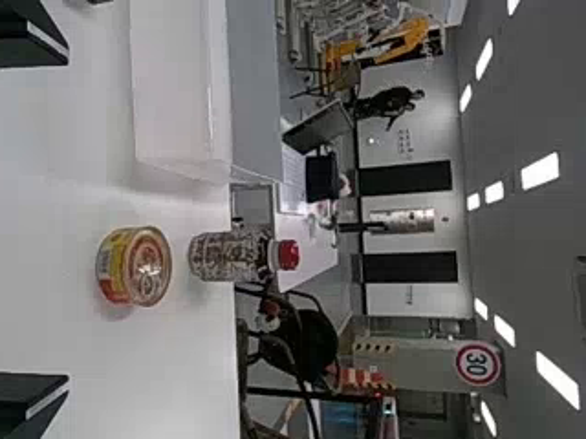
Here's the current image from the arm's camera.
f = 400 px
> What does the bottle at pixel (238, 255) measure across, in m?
0.067 m
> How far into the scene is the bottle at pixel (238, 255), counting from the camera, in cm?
49.1 cm
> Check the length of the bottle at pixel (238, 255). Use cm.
14.0 cm
